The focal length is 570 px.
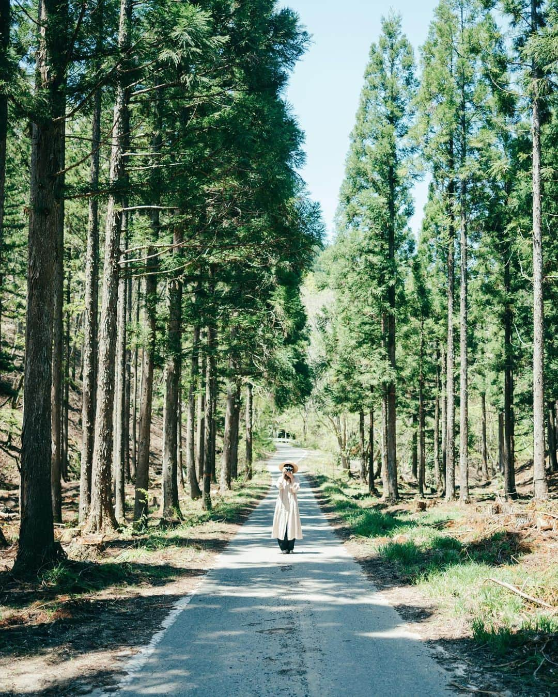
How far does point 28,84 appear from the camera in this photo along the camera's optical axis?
8070 millimetres

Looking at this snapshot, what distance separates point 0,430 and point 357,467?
128ft

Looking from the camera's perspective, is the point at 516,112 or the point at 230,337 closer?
the point at 516,112

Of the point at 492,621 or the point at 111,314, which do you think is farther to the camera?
the point at 111,314

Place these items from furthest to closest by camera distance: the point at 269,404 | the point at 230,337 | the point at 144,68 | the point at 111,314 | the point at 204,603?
the point at 269,404 > the point at 230,337 > the point at 111,314 > the point at 144,68 > the point at 204,603

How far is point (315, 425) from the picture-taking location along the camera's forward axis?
59188 mm

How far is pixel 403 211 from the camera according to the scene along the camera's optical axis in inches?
931

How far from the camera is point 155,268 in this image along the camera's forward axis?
15109mm

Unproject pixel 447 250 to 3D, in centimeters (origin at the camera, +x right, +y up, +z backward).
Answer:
(690, 401, -2320)

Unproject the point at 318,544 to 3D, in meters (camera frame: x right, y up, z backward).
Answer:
(0.95, -4.75, -13.74)

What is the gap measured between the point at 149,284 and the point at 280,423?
47.2 m

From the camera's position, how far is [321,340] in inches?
1462

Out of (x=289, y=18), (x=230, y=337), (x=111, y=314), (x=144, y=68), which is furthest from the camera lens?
(x=230, y=337)

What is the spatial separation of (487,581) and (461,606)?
1118 millimetres

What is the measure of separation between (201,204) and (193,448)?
12356 millimetres

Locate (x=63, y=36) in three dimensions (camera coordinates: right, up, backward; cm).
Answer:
(-312, 453, -823)

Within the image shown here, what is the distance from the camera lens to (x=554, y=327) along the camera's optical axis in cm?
2605

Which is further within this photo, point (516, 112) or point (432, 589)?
point (516, 112)

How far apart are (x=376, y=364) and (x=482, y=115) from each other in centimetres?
977

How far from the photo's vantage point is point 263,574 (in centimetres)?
988

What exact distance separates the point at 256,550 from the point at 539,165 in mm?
12845

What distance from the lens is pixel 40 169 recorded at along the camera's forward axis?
8.74 meters

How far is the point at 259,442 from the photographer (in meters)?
48.9
